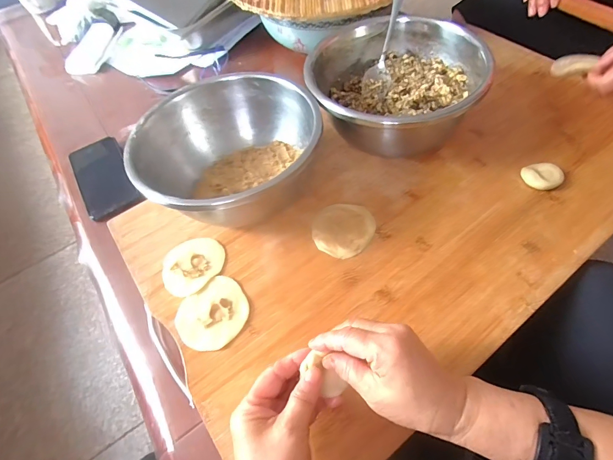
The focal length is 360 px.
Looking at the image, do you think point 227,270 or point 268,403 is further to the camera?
point 227,270

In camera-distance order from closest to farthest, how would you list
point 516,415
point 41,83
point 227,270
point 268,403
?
point 516,415 → point 268,403 → point 227,270 → point 41,83

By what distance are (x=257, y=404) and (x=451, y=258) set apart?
0.262 meters

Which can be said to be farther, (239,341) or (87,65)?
(87,65)

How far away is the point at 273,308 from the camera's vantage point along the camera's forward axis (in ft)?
1.347

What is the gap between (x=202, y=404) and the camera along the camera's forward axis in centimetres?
36.4

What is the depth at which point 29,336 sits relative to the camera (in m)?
0.972

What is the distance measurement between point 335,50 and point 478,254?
34.8 centimetres

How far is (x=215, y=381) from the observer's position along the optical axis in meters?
0.376

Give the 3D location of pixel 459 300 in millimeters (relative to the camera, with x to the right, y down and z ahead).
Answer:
(171, 78, 378)

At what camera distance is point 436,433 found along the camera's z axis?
0.258m

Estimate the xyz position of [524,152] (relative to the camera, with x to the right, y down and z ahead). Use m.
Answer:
(0.316, -0.112, 0.481)

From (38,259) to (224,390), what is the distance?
976mm

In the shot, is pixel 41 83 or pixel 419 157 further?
pixel 41 83

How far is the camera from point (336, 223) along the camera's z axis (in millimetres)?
449

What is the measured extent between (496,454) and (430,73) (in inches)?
19.36

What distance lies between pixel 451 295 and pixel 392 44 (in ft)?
1.348

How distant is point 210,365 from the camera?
0.387 metres

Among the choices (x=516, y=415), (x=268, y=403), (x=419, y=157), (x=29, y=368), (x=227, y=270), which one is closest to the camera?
(x=516, y=415)

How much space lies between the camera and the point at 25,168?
1.392 m

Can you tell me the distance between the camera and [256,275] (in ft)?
1.436

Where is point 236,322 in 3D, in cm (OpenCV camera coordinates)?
(-7.5, 10.2, 40.6)

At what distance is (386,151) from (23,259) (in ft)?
3.847
